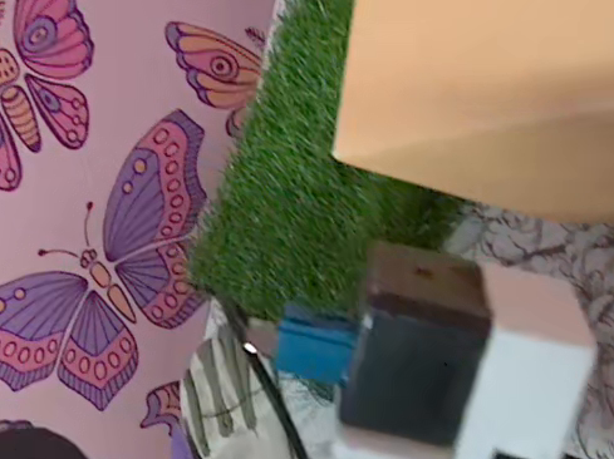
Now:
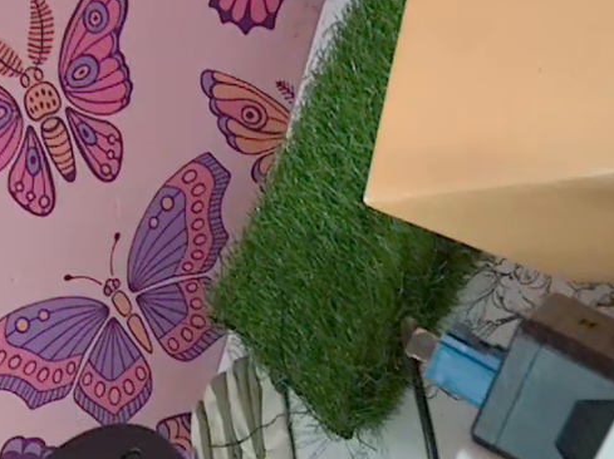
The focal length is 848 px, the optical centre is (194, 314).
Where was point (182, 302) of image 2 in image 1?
[163, 268]
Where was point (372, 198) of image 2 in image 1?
[340, 151]
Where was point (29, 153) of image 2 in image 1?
out of view
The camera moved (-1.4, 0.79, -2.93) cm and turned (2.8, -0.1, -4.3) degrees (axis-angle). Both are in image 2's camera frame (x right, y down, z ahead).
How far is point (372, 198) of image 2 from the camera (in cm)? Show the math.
In image 1: (340, 151)
Lens distortion: small, but non-square pixels can throw off triangulation
Depth ≈ 35.4 cm
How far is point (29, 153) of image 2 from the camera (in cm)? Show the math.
In image 1: out of view, so can't triangulate
Depth ≈ 75.1 cm
